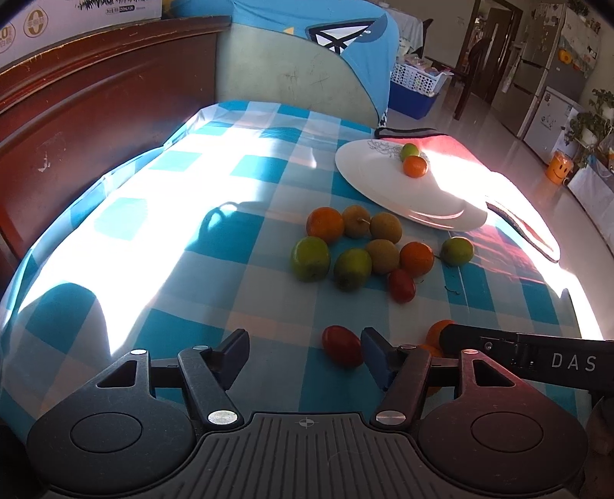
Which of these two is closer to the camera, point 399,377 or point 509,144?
point 399,377

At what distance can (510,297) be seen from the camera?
0.241m

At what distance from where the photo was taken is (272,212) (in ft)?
0.865

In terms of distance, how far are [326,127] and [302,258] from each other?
12.77 inches

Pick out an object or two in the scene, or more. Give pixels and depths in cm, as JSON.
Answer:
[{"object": "small red fruit", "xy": [342, 346], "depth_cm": 17.2}, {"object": "checked cloth", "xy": [246, 199], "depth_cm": 27.2}]

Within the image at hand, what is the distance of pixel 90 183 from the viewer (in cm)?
22.9

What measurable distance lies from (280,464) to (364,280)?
17.2cm

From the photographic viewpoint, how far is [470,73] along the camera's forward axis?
1.648 metres

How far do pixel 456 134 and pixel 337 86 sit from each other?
1.647 m

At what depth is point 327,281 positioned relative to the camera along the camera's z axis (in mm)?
220

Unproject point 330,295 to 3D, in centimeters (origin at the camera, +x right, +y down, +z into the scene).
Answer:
(1.7, 2.2, 21.3)

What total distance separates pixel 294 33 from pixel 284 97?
12.8 centimetres

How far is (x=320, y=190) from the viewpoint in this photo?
0.982 feet

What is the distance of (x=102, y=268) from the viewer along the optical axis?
194 millimetres

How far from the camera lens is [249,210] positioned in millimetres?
261

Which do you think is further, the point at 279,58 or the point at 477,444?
the point at 279,58

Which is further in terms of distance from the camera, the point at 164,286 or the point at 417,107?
the point at 417,107

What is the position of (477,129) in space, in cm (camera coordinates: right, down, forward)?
(144.7, -116.3, 193.7)
